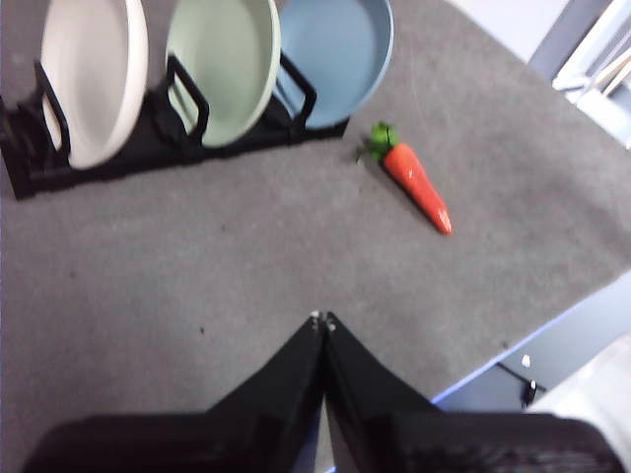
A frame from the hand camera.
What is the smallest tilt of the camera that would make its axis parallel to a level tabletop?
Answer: roughly 48 deg
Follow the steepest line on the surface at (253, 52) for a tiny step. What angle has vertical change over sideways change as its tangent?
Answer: roughly 71 deg
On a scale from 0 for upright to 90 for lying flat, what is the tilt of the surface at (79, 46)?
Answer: roughly 25 deg
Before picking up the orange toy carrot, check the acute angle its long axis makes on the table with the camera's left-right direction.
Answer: roughly 59 deg
